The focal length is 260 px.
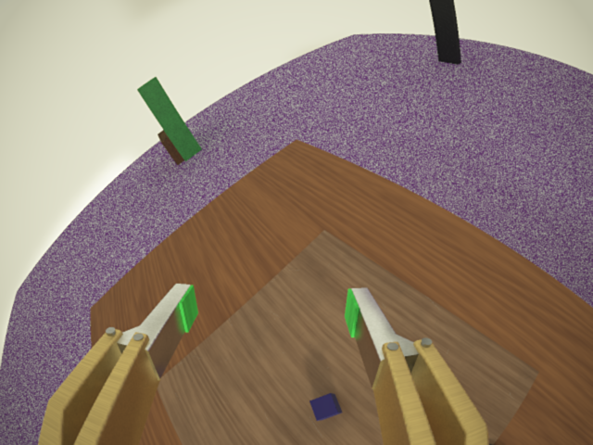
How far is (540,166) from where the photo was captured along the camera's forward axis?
98.5cm

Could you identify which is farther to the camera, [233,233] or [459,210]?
[459,210]

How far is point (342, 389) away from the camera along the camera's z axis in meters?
0.279

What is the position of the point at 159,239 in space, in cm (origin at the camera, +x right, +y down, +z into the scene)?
(-102.3, 12.8, 173.9)

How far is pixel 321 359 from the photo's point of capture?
317mm

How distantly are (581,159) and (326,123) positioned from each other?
1961 millimetres

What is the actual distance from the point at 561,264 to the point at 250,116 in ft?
9.684

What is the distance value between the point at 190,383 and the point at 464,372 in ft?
1.341

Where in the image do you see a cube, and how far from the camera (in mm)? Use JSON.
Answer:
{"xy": [325, 406], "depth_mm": 248}

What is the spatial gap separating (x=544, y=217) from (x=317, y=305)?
1246 millimetres

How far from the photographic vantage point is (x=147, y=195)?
2.367m

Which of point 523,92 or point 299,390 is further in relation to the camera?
point 523,92

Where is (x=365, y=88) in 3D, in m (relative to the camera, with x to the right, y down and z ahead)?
(0.681, -1.321, 2.242)

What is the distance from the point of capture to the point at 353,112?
1.969 m

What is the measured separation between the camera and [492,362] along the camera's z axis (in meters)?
0.223

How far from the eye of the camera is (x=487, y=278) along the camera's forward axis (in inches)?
11.67

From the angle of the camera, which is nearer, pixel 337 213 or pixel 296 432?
pixel 296 432

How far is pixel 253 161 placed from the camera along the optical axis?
196.0 cm
